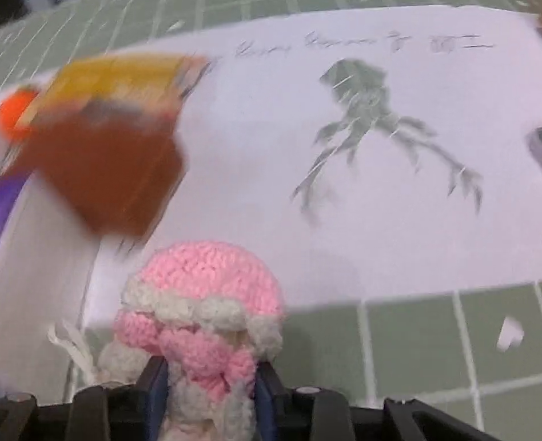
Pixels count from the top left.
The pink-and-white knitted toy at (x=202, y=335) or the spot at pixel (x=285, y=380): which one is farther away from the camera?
The spot at pixel (x=285, y=380).
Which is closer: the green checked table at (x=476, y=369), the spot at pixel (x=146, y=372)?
The spot at pixel (x=146, y=372).
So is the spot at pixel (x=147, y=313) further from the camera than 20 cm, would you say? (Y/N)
N.
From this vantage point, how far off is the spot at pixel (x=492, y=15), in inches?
13.7 in.
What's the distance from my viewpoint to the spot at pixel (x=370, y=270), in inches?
8.1 in.
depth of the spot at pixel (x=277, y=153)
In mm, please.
260 mm.
